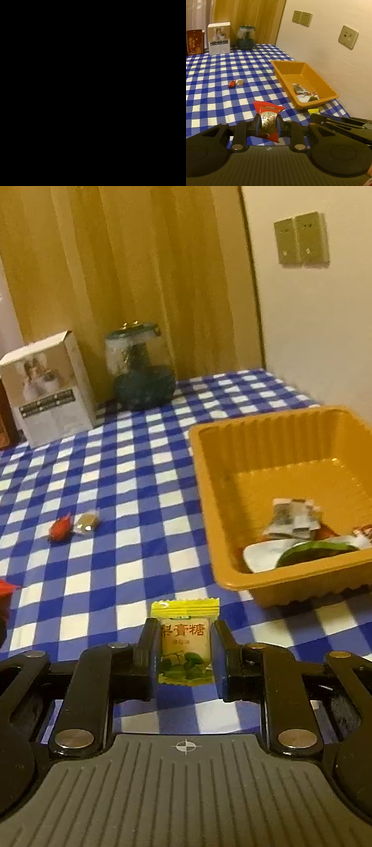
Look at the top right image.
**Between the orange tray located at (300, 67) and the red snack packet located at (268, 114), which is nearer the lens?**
The red snack packet

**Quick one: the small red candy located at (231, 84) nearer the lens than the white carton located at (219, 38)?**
Yes

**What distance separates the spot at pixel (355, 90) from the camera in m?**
About 0.381 m

